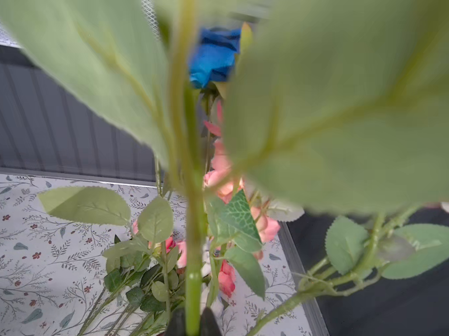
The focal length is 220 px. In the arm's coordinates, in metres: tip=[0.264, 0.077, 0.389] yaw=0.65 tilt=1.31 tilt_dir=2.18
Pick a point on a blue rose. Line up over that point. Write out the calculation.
Blue rose: at (214, 54)
Spot straight below the gripper: (190, 320)
Offset right in the picture ≈ 0.012 m
Offset up in the picture ≈ 0.166 m
Picture right, in the arm's axes = (cos(yaw), sin(yaw)) = (cos(0.65), sin(0.65)) = (0.796, 0.605)
Picture up, in the arm's axes = (-sin(yaw), cos(yaw)) = (-0.605, 0.796)
Move = offset right · picture right + offset up · picture up = 0.012 · (0.796, 0.605) + 0.166 · (-0.605, 0.796) = (-0.091, 0.139) m
Goal = tip + move = (0.264, 0.077) + (-0.091, 0.139) = (0.173, 0.216) m
Length of the move = √((-0.091)² + 0.139²) = 0.166 m
Lined up before moving (within 0.02 m)? 0.166 ≥ 0.02, so no
